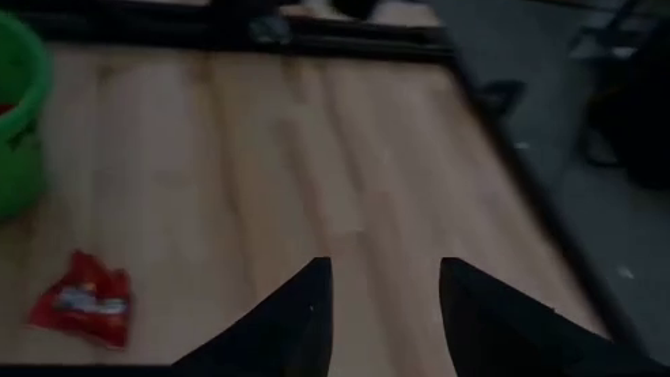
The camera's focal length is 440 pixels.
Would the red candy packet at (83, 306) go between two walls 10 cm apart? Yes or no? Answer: Yes
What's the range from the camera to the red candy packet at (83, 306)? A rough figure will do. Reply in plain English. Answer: From the look of it, the red candy packet at (83, 306) is 35 cm from the camera.
